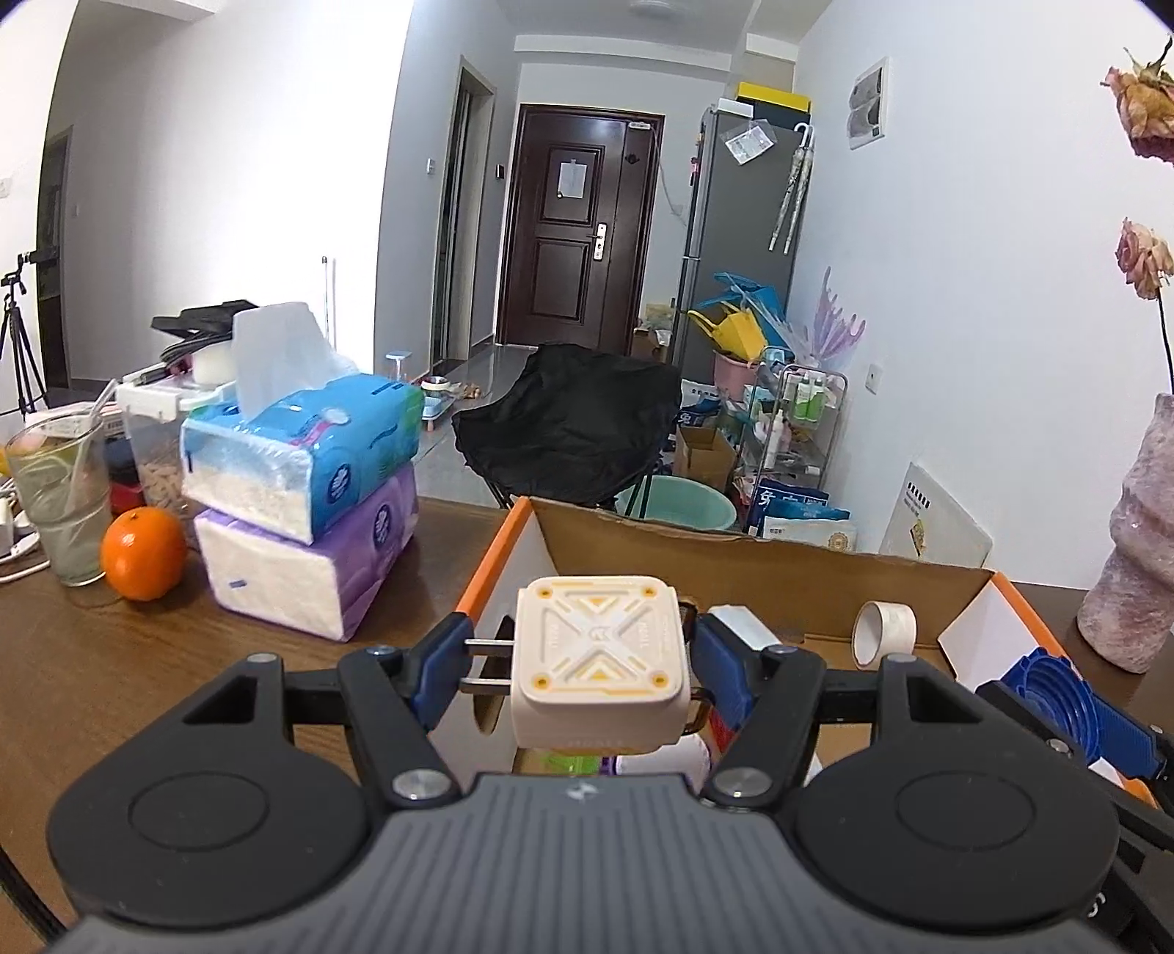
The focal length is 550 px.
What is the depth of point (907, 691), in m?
0.082
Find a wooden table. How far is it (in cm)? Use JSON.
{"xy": [183, 651], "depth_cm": 25.0}
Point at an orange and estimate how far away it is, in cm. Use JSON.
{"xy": [144, 555], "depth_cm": 26.1}
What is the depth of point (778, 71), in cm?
258.4
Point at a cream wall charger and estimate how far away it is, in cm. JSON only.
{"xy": [602, 661], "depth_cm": 12.1}
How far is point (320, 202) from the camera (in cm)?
216.5
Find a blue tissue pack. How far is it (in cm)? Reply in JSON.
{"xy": [309, 452], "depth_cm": 24.6}
